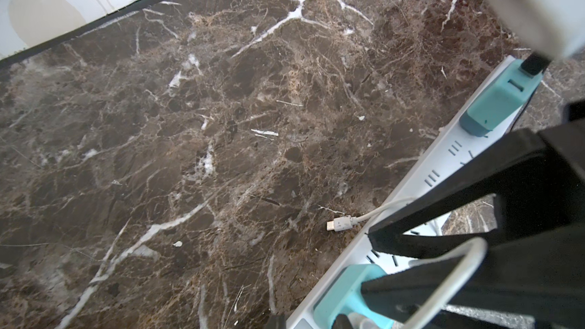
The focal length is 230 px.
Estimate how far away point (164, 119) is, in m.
0.21
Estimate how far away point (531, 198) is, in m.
0.09
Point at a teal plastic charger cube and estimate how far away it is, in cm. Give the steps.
Pixel: (505, 95)
Endpoints: (488, 86), (513, 112)
Size in the image = sqrt((513 - 488)^2 + (112 - 86)^2) = 36 px
Real size: about 2.7 cm
Distance = focal length * real size / size in the image = 230 * 2.7 / 36 = 17.2 cm
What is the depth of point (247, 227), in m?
0.19
